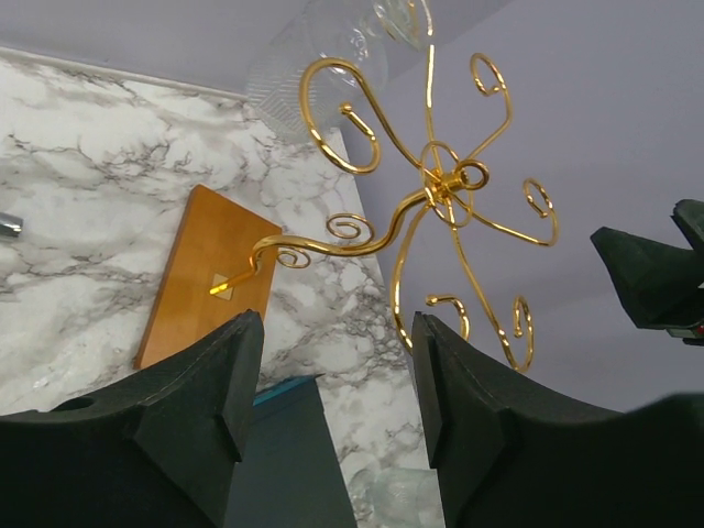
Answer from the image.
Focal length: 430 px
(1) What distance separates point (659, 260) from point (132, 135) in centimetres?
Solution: 51.4
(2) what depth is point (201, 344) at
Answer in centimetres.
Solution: 11.1
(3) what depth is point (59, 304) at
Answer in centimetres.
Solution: 38.2
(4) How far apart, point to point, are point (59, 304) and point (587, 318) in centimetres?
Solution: 59.0
